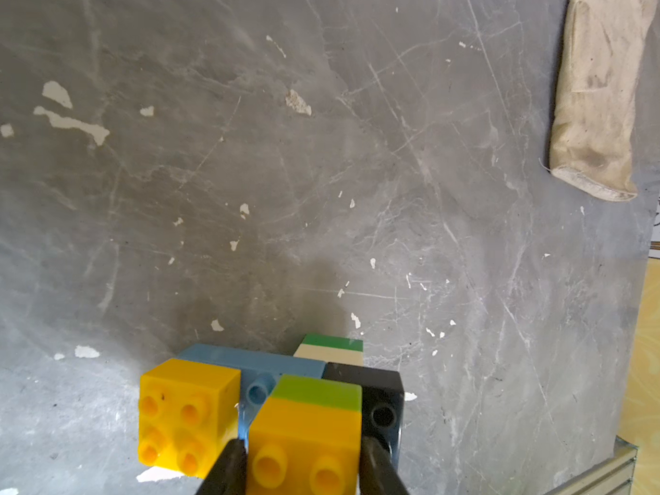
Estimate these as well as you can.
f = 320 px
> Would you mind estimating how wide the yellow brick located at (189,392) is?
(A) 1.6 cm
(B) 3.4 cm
B
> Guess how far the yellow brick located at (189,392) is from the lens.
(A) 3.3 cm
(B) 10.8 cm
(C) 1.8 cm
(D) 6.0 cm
B
